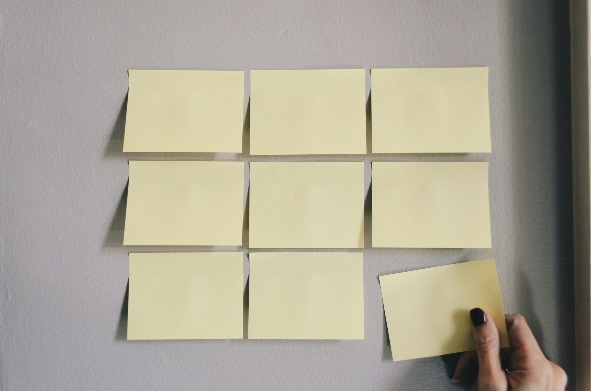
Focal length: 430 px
- Camera-to-spot at (158, 121) range?
- 37.9 centimetres.
- What's the z-distance of the yellow sticky note at (439, 308) from the camera?
- About 37.7 centimetres.
- So how far away from us is the spot at (583, 309) in this picture?
- Close to 36.7 centimetres.
- What distance separates the spot at (381, 38) from the camera?
- Roughly 38.2 centimetres.
- How far off is the spot at (422, 241) from whoever took this picture?
- I'd say 37.3 centimetres.
- Estimate the real-world distance between the spot at (583, 309) and the yellow sticky note at (439, 308).
- That's roughly 11.9 centimetres.
